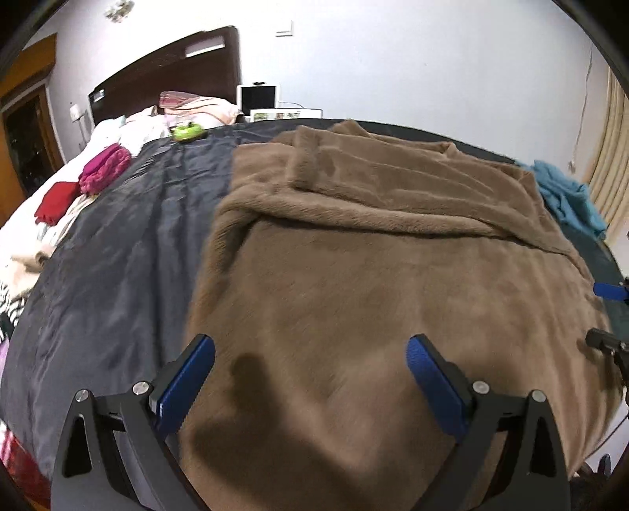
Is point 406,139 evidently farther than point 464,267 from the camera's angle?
Yes

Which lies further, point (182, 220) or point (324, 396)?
point (182, 220)

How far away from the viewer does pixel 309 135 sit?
254mm

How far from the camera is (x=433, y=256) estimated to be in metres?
0.180

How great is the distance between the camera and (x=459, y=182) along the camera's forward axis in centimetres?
23.0

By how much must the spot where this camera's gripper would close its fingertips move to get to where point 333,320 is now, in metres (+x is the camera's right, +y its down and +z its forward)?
(0.015, -0.003, 0.015)

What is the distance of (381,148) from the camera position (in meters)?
0.241

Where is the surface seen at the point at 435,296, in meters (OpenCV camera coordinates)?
(0.091, 0.020, 0.157)

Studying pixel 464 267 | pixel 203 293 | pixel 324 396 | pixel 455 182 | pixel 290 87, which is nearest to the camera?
pixel 324 396

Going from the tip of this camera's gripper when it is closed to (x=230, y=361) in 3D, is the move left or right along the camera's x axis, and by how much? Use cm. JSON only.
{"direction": "left", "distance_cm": 4.4}

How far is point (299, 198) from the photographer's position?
0.192 metres

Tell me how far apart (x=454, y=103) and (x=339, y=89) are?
0.512m

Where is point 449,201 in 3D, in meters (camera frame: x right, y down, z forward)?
(0.134, -0.064, 0.198)

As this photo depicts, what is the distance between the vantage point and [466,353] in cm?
12.8

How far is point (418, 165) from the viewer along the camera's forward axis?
232 millimetres

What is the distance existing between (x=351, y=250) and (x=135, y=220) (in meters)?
0.248

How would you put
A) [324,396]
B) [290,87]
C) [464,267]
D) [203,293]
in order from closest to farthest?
[324,396] → [203,293] → [464,267] → [290,87]

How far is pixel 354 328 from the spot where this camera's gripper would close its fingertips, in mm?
30

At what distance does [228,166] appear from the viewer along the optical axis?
1.019ft

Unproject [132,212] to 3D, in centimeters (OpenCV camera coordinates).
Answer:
(-22.6, -7.2, 24.3)

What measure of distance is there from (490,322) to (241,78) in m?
1.341

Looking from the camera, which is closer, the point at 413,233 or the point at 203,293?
the point at 203,293

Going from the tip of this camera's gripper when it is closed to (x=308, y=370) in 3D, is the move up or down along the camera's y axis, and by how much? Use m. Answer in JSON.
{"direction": "down", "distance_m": 0.021}

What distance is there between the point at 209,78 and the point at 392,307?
1.383 metres

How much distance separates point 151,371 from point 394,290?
173 mm

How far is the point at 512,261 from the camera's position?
7.11 inches

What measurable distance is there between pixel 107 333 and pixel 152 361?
0.057 meters
